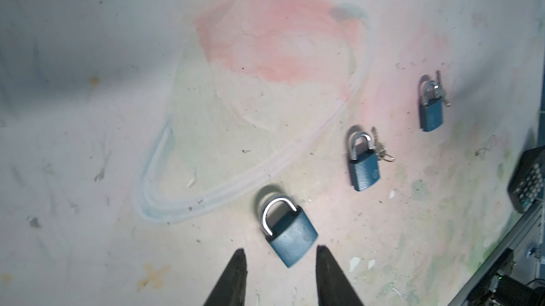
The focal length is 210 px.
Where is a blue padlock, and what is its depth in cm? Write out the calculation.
Location: (291, 236)
Edge pixels: (267, 201), (305, 253)
Size in pixels = √((305 − 267)² + (253 − 201)²) = 64 px
True size ≈ 6.5 cm
Distance = focal length × true size ÷ size in pixels = 210 × 6.5 ÷ 64 = 21.3 cm
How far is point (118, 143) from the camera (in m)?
0.150
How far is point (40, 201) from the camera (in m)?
0.136
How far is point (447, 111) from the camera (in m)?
0.331
